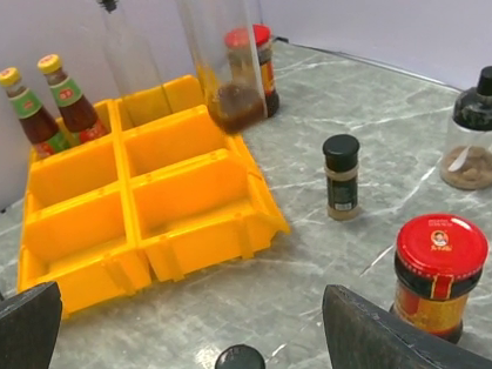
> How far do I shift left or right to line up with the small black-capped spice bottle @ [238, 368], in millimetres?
right: 31
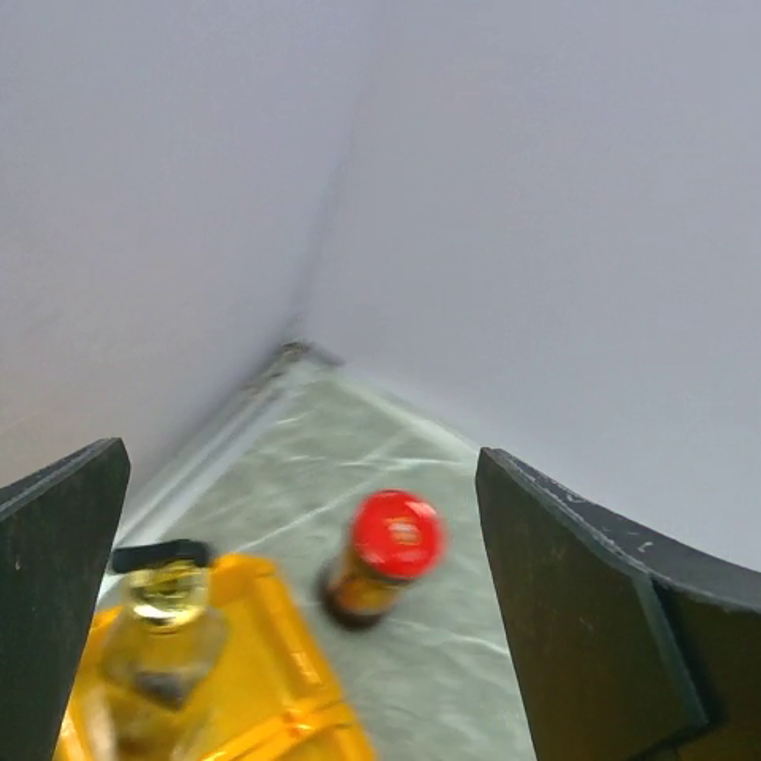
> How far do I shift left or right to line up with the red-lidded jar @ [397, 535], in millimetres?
right: 54
